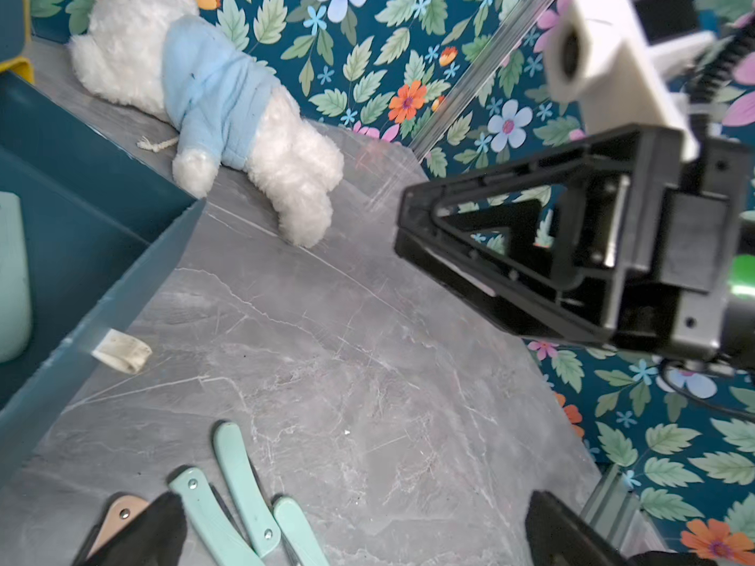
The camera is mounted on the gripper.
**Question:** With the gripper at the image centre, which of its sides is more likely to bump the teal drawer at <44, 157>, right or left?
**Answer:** left

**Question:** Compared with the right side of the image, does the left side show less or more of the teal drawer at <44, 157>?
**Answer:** more

